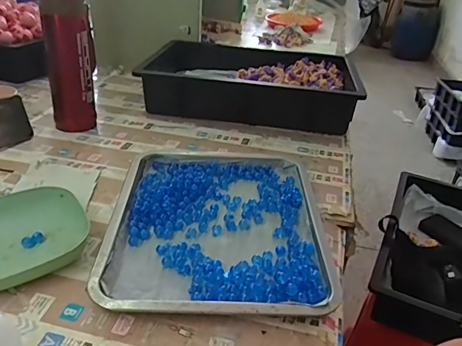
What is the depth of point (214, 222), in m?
0.537
